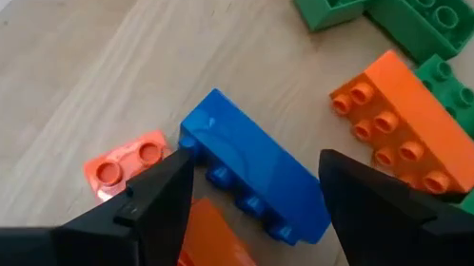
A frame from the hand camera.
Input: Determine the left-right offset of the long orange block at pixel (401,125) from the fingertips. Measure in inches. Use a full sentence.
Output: I need to move sideways to line up with the long orange block at pixel (401,125), and the move is 2.5 inches to the right.
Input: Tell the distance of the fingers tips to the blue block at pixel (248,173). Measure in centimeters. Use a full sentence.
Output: Measured from the fingertips, the blue block at pixel (248,173) is 0.3 centimeters away.
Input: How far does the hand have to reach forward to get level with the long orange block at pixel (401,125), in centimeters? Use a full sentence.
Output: The forward distance from the fingertips along the approach axis to the long orange block at pixel (401,125) is 2.3 centimeters.
